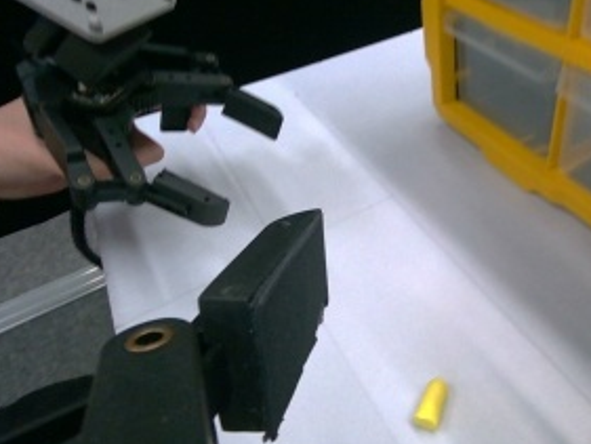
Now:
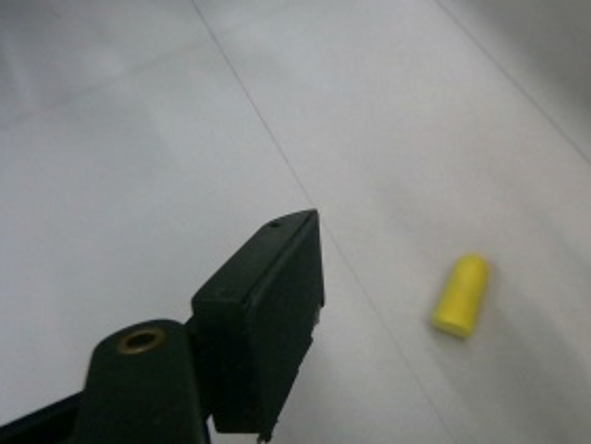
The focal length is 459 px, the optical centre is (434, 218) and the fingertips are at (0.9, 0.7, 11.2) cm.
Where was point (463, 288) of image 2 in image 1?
[433, 397]
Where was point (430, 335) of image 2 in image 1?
[411, 430]
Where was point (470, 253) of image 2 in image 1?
[437, 377]
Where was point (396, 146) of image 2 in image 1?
[391, 313]
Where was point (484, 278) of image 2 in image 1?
[446, 392]
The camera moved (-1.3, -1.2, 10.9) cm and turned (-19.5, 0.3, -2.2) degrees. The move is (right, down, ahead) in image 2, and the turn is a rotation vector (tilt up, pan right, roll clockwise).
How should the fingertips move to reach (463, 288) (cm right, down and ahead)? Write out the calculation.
Match in image 1: (433, 397)
Lens distortion: small
With the camera's turn undone = (433, 397) rotated by (19.5, -0.3, 2.2) degrees = (427, 232)
Parallax in y = 232 - 288 = -56 px
Pixels from centre = 232 - 218 = 14 px
Depth = (focal length * move down - pixels from centre * move ahead) / parallax = (459 * (-1.2) - 14 * 10.9) / (-56) = (-550.8 - 152.6) / (-56) = -703.4 / (-56) = 12.6 cm
Right of the camera = (x - centre x) * depth / focal length = (463 - 434) * 12.6 / 459 = 0.8 cm
Down from the camera = (y - centre y) * depth / focal length = (288 - 218) * 12.6 / 459 = 1.9 cm
From the fingertips = (right, down, depth) - fingertips = (0.8, 1.9, 12.6) - (0.9, 0.7, 11.2) = (-0.1, 1.2, 1.4) cm
Would closing now pinch that exact spot? maybe
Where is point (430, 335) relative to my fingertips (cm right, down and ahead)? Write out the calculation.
Match in image 1: (411, 430)
Lens distortion: small
With the camera's turn undone = (411, 430) rotated by (19.5, -0.3, 2.2) degrees = (406, 260)
Parallax in y = 260 - 335 = -75 px
Pixels from centre = 260 - 218 = 42 px
Depth = (focal length * move down - pixels from centre * move ahead) / parallax = (459 * (-1.2) - 42 * 10.9) / (-75) = (-550.8 - 457.8) / (-75) = -1008.6 / (-75) = 13.4 cm
Right of the camera = (x - centre x) * depth / focal length = (430 - 434) * 13.4 / 459 = -0.1 cm
Down from the camera = (y - centre y) * depth / focal length = (335 - 218) * 13.4 / 459 = 3.4 cm
From the fingertips = (right, down, depth) - fingertips = (-0.1, 3.4, 13.4) - (0.9, 0.7, 11.2) = (-1.0, 2.7, 2.2) cm
Would closing now pinch that exact spot? no
